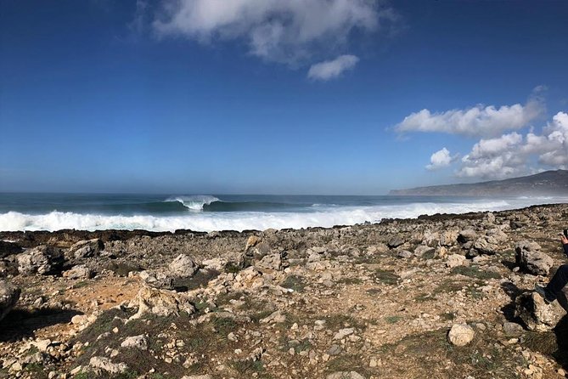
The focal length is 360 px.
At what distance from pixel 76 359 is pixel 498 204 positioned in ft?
261

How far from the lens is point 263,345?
18.5ft

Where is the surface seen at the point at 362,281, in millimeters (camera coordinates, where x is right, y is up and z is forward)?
(1901, -2218, 8656)

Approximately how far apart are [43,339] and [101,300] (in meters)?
2.50

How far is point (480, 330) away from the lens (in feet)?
17.5

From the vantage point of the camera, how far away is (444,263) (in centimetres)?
923

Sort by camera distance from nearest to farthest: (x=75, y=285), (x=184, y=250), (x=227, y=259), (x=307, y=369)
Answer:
(x=307, y=369) → (x=75, y=285) → (x=227, y=259) → (x=184, y=250)

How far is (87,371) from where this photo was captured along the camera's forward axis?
468 centimetres

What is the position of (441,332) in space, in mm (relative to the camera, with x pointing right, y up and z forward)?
(2416, -2189, 5500)

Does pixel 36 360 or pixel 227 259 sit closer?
pixel 36 360

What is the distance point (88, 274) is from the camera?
426 inches

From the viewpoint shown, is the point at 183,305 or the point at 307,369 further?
the point at 183,305

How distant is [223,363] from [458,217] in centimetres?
2754

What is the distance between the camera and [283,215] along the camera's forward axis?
39344mm

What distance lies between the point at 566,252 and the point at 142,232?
72.4ft

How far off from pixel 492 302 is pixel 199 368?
5092mm

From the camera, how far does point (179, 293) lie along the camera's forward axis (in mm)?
7965

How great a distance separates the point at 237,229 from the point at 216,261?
19902 mm

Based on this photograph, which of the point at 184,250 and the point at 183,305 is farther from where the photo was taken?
the point at 184,250

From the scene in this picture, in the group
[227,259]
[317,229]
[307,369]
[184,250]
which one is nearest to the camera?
[307,369]

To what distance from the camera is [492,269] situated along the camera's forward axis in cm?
827

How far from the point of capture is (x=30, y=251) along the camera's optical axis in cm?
1159

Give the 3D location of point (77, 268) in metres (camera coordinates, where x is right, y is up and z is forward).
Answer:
(-6.58, -2.50, 11.46)
